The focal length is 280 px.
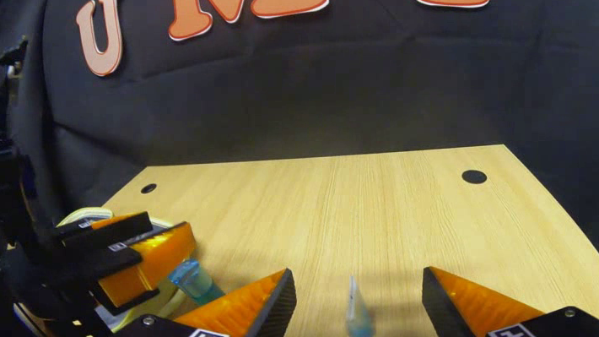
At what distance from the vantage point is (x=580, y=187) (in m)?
0.463

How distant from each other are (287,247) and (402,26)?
0.482m

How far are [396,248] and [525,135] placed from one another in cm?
46.9

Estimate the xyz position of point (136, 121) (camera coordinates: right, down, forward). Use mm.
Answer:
(-485, -144, 677)

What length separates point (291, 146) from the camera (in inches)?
25.14

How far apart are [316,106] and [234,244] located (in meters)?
0.349

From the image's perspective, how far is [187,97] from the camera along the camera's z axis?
594 millimetres

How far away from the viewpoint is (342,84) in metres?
0.510

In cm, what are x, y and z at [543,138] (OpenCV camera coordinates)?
(59.5, -7.9, 46.2)

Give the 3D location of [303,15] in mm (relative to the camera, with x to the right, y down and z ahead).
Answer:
(-6, -318, 428)

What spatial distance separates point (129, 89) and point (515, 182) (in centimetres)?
94.2

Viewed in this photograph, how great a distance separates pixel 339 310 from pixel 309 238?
151mm

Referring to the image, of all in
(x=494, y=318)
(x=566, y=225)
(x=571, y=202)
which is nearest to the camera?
(x=494, y=318)

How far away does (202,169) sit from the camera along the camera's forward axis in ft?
2.402

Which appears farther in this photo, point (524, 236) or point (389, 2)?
point (389, 2)

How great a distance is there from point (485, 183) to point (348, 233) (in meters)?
0.279

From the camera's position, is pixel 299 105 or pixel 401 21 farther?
pixel 299 105

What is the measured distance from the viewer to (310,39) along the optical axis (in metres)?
0.459

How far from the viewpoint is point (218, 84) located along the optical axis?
558mm

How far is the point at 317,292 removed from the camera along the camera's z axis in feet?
1.065

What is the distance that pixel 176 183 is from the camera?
694 mm

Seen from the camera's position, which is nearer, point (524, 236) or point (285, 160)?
point (524, 236)

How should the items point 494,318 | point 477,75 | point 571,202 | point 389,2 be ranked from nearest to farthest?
point 494,318
point 389,2
point 477,75
point 571,202
